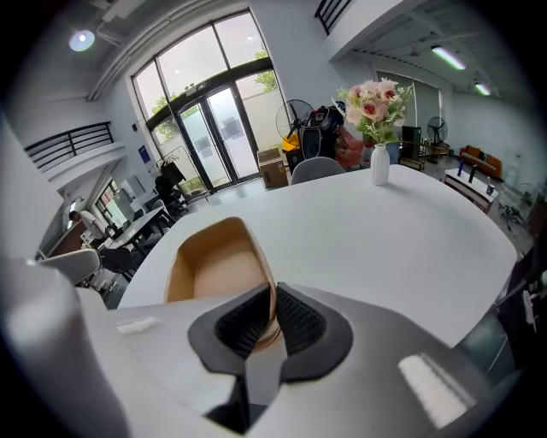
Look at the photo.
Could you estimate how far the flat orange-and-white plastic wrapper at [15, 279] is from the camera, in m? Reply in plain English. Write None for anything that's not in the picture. None
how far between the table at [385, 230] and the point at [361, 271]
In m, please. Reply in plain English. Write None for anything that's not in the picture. My estimate is 0.12 m.
